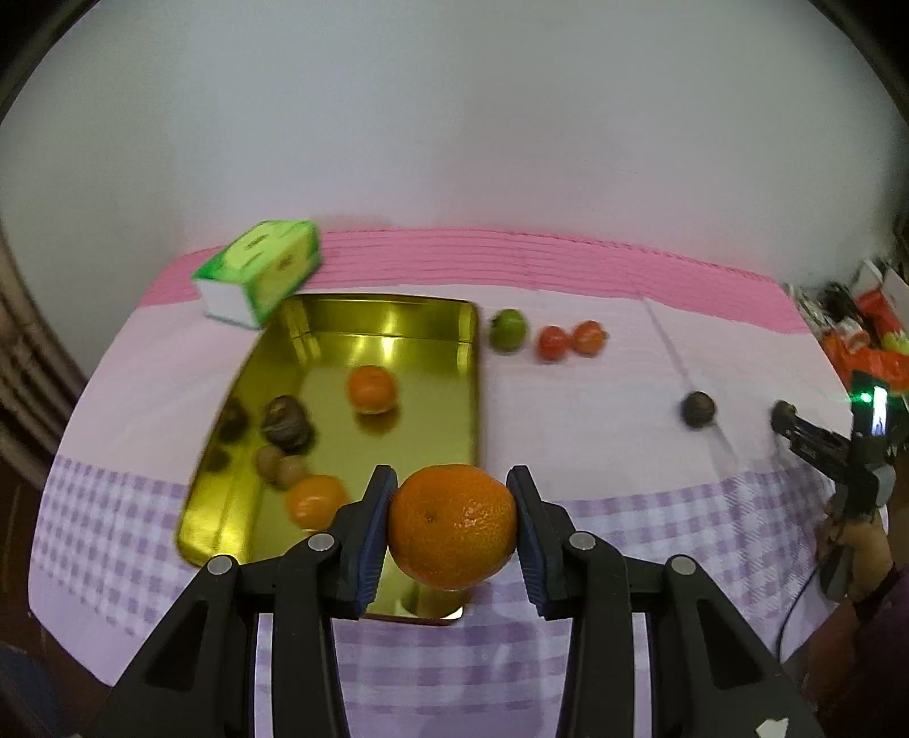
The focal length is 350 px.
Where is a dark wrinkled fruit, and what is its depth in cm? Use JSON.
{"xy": [287, 427], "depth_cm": 22.6}
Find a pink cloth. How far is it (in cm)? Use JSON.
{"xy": [568, 398], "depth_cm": 28.3}
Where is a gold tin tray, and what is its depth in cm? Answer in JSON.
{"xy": [449, 375], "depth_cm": 29.1}
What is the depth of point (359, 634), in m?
0.16
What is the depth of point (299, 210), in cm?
42.5
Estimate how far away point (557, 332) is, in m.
0.30
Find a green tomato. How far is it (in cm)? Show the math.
Location: (507, 330)
Edges: (508, 309), (508, 353)
Size in the image = 353 - 309 = 44 px
True size ≈ 4.0 cm
Depth = focal length · true size / size in the image = 350 · 4.0 / 44 = 31.8 cm
